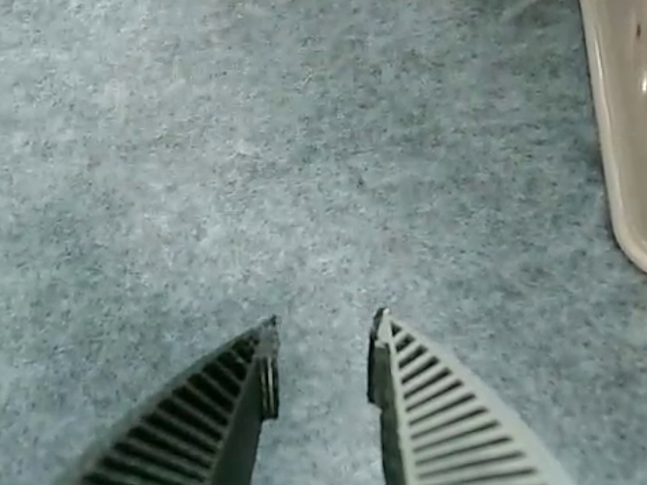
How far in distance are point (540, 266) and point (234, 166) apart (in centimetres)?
10.1

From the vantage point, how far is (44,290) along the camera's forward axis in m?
0.198

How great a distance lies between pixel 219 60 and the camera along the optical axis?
0.228m

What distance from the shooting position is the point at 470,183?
0.188 m

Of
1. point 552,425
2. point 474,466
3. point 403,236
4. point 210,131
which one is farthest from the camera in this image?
point 210,131

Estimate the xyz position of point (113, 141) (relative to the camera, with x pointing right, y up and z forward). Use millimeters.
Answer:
(-76, 37, 221)

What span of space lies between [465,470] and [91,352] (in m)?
0.135

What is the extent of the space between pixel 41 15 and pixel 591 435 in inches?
10.09

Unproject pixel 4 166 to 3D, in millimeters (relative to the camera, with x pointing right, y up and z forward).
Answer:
(-118, 28, 225)

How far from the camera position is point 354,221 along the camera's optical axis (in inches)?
7.44

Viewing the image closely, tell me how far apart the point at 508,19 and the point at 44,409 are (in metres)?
0.195

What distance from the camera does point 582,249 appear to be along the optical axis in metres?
0.173

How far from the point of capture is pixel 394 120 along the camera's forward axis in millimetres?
203

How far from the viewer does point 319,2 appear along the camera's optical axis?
9.15 inches

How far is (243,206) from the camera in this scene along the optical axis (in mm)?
199

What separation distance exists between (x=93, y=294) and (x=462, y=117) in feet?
0.429

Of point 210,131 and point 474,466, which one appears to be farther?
point 210,131

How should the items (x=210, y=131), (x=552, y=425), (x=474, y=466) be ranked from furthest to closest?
(x=210, y=131), (x=552, y=425), (x=474, y=466)

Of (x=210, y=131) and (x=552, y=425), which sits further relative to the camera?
(x=210, y=131)

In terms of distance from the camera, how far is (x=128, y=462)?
3.50 inches

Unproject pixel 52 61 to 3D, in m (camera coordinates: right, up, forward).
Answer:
(-0.109, 0.072, 0.245)

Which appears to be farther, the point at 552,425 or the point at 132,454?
the point at 552,425

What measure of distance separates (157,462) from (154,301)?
10.5 cm
